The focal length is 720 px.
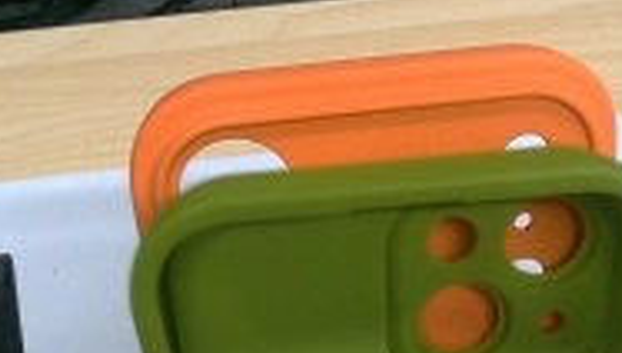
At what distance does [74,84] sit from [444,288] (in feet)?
0.81

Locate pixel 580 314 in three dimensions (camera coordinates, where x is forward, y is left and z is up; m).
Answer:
(0.106, -0.040, -0.021)

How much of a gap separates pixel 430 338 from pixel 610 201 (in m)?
0.03

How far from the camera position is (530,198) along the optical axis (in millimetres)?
97

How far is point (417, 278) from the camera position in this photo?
0.10 meters

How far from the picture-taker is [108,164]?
28.8 centimetres

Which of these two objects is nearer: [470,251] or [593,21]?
[470,251]

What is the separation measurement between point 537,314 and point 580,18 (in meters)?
0.25

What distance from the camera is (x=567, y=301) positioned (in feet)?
0.34

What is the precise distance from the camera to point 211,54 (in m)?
0.32

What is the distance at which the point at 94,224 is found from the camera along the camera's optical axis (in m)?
0.25

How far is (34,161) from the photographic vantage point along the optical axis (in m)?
0.29

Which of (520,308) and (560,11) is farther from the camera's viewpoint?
(560,11)

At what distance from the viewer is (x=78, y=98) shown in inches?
12.12

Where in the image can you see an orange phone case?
(374,118)

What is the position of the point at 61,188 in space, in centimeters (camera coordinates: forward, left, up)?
(26.0, 9.0, -0.5)

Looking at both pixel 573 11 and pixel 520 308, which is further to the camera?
pixel 573 11
